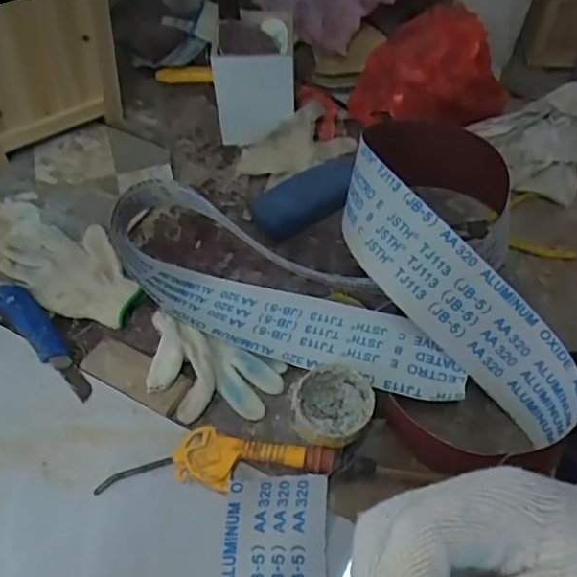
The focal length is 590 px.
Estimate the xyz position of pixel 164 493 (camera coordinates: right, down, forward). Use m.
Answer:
(-0.119, 0.196, 0.569)

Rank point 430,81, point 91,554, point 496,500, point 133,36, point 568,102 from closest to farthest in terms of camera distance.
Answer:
point 496,500 < point 91,554 < point 430,81 < point 568,102 < point 133,36

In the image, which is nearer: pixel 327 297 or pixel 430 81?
pixel 327 297

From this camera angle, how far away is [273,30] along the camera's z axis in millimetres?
818

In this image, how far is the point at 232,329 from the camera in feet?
2.21

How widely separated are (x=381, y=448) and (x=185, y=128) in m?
0.56

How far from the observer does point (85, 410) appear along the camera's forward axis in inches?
24.36

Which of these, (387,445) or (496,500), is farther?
(387,445)

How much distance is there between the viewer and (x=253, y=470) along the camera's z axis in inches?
23.07

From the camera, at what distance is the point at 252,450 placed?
1.874ft

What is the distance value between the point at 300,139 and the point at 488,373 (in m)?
0.43

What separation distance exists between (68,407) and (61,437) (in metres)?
0.03

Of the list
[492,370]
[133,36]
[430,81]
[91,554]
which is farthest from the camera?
[133,36]

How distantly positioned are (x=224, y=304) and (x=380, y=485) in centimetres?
27.1

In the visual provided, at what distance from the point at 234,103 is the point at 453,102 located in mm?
305

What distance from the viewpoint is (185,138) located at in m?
0.89

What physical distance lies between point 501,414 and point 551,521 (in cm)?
43.7

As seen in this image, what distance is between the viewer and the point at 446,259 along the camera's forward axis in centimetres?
59.8

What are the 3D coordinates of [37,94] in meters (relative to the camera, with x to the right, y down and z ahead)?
(-0.345, -0.267, 0.820)

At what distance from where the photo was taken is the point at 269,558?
1.743ft

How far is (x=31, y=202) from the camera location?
79.9cm

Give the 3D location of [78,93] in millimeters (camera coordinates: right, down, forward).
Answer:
(-298, -276, 841)

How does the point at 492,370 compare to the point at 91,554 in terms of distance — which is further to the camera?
the point at 492,370
